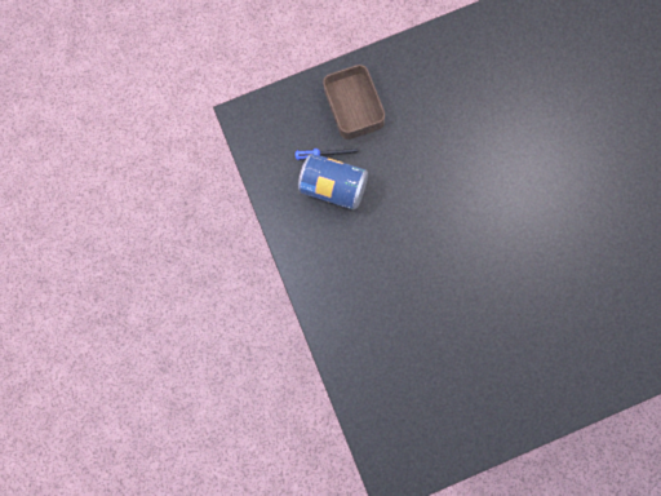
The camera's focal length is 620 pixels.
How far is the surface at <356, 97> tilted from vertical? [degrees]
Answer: 90
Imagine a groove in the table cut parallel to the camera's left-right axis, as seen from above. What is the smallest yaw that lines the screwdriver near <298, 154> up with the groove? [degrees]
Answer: 3
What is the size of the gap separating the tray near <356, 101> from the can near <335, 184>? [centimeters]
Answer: 6.4
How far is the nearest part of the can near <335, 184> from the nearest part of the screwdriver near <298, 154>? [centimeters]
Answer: 1.2
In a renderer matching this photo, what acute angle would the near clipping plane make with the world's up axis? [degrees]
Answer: 75
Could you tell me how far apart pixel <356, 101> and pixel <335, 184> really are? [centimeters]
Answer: 20.9
